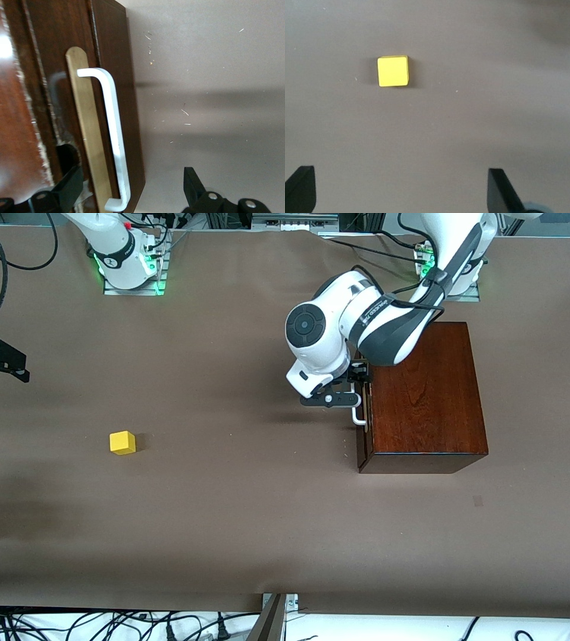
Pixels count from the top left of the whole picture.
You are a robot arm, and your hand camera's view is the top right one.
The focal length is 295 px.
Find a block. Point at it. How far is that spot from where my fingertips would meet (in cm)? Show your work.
Where the fingertips would meet: pixel (404, 175), depth ≈ 16.4 cm
Block: pixel (393, 71), depth ≈ 50.5 cm
Forward = object depth − fingertip depth = 50.5 − 16.4 = 34.1 cm
Right of the fingertips ≈ -4.1 cm
Down from the fingertips ≈ -5.5 cm
Total distance = √(forward² + right² + down²) = √(34.1² + (-4.1)² + (-5.5)²) = 34.8 cm
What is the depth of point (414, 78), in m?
0.56
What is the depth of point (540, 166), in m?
0.57
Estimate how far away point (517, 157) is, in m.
0.57
